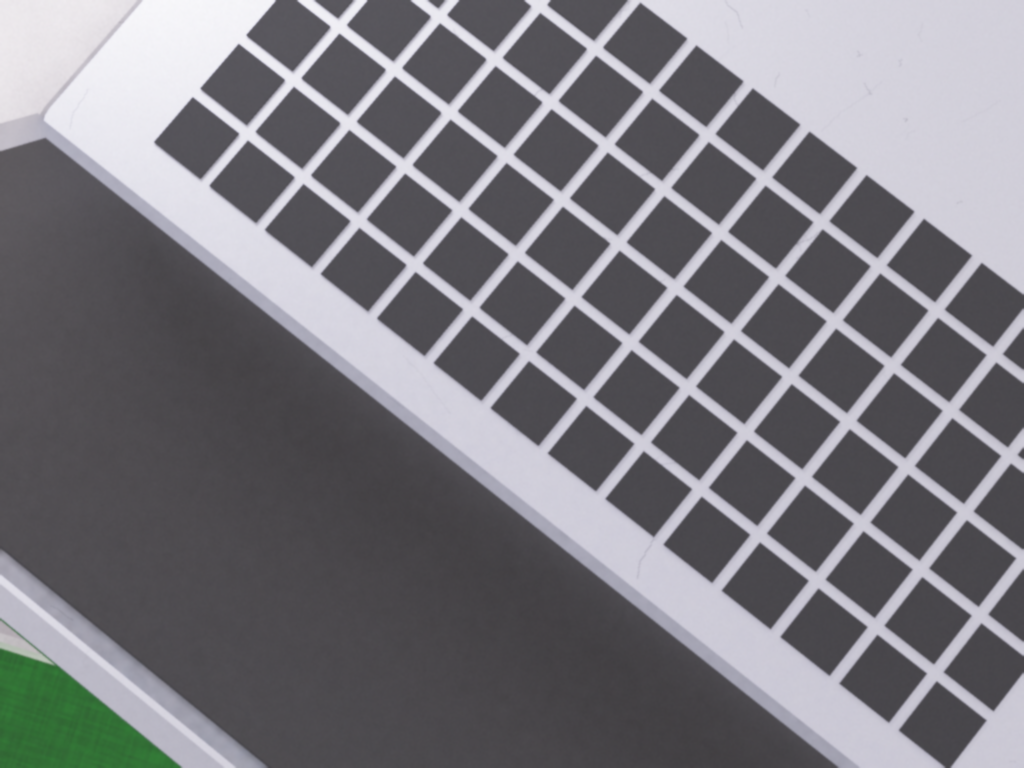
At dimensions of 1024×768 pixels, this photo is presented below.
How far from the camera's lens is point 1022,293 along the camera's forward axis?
772 millimetres

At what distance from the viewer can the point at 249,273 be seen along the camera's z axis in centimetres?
77.1

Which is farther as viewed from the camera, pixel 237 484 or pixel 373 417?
pixel 373 417

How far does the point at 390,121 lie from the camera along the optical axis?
2.555 feet

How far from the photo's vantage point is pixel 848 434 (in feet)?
2.503

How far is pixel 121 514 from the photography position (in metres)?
0.631

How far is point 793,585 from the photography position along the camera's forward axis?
75.5cm

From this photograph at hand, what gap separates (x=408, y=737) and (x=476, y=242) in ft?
0.609

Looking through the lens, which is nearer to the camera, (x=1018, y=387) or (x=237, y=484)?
(x=237, y=484)

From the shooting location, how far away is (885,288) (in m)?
0.771

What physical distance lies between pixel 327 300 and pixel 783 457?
0.126m

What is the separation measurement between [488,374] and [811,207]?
0.096m

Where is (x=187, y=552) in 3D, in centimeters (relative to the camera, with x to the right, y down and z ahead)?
(-7.0, 3.6, 63.4)

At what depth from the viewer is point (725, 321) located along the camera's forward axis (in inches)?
30.30

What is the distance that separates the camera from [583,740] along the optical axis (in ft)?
2.198

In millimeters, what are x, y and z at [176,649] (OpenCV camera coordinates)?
(-68, 54, 599)

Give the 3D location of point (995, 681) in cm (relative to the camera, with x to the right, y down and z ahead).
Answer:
(12.3, 7.6, 75.0)

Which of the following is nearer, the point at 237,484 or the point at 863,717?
the point at 237,484

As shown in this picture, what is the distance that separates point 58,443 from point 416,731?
10.0cm

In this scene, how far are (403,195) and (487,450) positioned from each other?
71 mm

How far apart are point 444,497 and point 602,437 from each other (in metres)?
0.052
